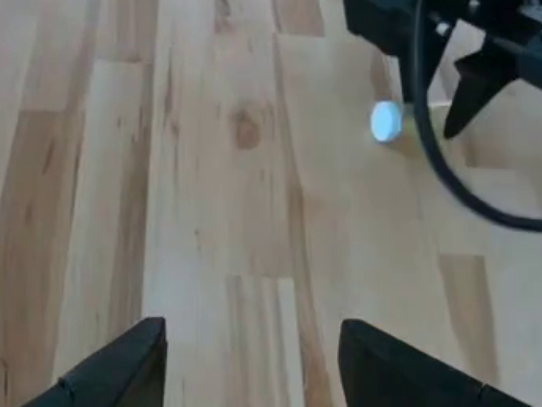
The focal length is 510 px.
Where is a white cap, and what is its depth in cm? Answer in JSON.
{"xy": [386, 115], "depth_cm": 34.8}
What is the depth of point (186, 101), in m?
0.353
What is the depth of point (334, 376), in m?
0.278
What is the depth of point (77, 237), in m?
0.299
